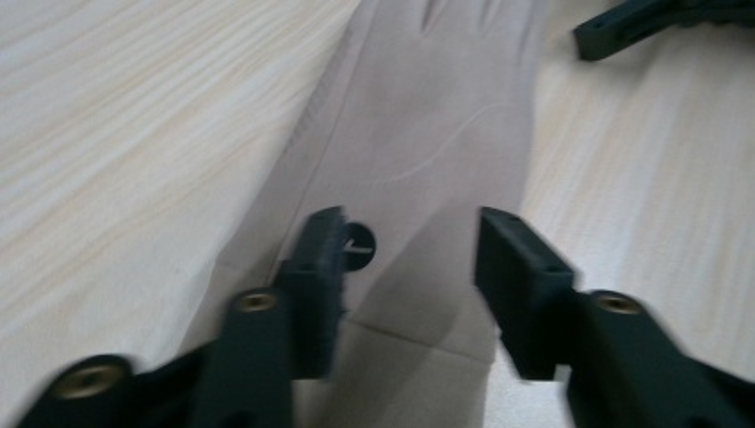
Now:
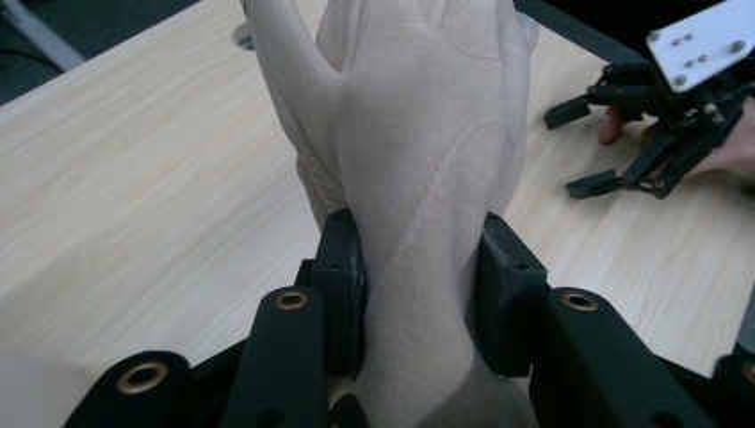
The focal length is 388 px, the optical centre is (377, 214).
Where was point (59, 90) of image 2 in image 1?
out of view
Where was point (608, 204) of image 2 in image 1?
[641, 68]
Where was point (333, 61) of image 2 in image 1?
moved
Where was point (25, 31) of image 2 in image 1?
out of view
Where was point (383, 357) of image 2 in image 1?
moved
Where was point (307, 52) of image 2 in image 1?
moved
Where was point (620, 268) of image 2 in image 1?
[676, 167]
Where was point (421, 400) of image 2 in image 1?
moved
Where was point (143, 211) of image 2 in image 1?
out of view
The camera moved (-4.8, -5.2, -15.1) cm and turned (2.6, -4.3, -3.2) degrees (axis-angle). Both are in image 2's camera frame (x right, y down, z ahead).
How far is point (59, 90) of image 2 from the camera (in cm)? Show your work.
In image 1: out of view, so can't triangulate
Depth by eye ≈ 35.5 cm
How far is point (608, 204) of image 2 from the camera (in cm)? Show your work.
In image 1: (641, 68)
Lens distortion: small
Corrected for the turn = (641, 68) rotated by (-2.6, 4.3, 3.2) degrees = (689, 96)
Disparity in y = 96 - 204 = -108 px
Pixels from centre = 96 - 214 = -118 px
Depth = (focal length × move down - pixels from centre × move ahead) / disparity = (388 × (-5.2) - (-118) × (-15.1)) / (-108) = (-2017.6 - 1781.8) / (-108) = -3799.4 / (-108) = 35.2 cm
